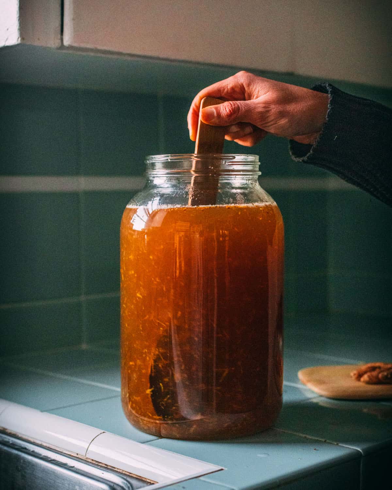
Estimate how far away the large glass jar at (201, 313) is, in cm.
75.7
